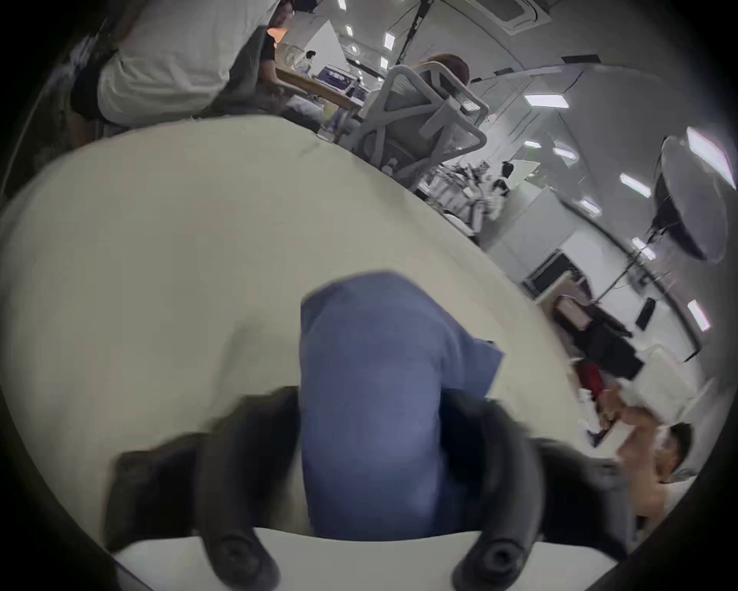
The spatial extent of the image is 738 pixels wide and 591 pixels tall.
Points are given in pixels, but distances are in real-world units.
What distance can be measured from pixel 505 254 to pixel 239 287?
12.423 feet

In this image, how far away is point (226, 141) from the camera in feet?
0.92

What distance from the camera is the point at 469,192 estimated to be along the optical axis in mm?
2969

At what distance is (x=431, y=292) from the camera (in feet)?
1.07

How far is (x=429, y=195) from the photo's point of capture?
3.44m

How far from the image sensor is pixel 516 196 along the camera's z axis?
9.580 feet

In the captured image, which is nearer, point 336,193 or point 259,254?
point 259,254

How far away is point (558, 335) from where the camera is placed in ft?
3.78

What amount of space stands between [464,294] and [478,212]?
3.03 m

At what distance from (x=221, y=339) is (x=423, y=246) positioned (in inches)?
16.20

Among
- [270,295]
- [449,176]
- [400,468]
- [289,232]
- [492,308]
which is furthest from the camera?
[449,176]

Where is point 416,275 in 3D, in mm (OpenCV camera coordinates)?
(72, -32, 332)

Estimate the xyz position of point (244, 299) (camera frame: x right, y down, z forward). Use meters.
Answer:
(-0.089, 0.002, 0.141)

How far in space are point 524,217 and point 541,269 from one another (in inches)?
78.10

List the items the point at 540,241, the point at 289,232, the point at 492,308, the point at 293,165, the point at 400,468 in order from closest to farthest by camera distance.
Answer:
the point at 400,468, the point at 289,232, the point at 293,165, the point at 492,308, the point at 540,241

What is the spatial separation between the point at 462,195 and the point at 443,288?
3637mm

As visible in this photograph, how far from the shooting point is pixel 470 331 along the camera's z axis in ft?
1.06

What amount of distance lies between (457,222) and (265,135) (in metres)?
3.00

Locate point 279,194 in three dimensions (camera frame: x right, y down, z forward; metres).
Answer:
(-0.123, -0.138, 0.262)

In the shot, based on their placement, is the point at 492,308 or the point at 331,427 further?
the point at 492,308

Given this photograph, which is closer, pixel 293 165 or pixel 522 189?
pixel 293 165

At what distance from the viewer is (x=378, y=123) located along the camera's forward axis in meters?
0.77

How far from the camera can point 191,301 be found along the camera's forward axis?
11.2 cm
